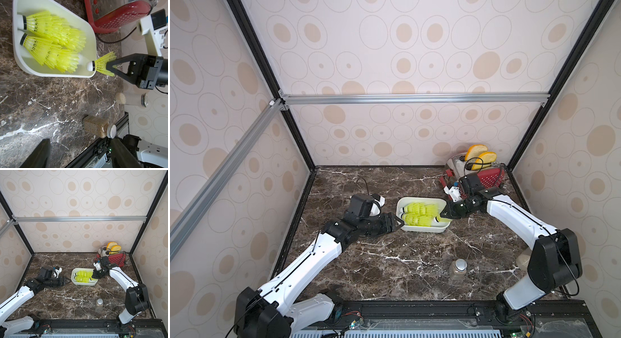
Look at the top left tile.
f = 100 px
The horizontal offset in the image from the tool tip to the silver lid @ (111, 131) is 10.3 cm right.
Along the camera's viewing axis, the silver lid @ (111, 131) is 32.1 cm out.
